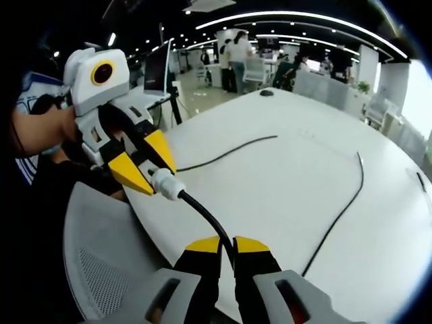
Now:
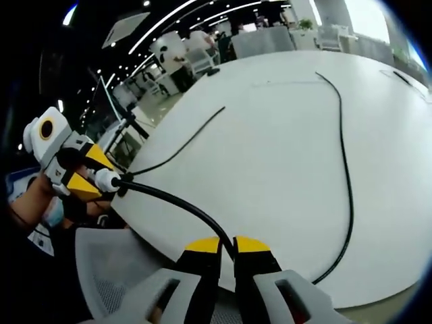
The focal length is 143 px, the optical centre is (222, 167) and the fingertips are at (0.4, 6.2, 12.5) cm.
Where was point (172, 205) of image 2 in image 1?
[192, 209]
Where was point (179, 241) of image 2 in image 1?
[179, 241]
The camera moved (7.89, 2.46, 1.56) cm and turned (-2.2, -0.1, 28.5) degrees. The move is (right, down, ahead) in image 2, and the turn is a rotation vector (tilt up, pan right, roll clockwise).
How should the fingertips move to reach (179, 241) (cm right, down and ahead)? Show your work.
In image 1: (179, 241)
Lens distortion: too large to triangulate
Estimated depth ≈ 23.6 cm
Right of the camera ≈ -8.2 cm
Down from the camera ≈ 14.0 cm
Offset = (right, down, depth) − fingertips = (-8.2, 14.0, 23.6) − (0.4, 6.2, 12.5) = (-8.6, 7.8, 11.1) cm
Would closing now pinch that exact spot? no
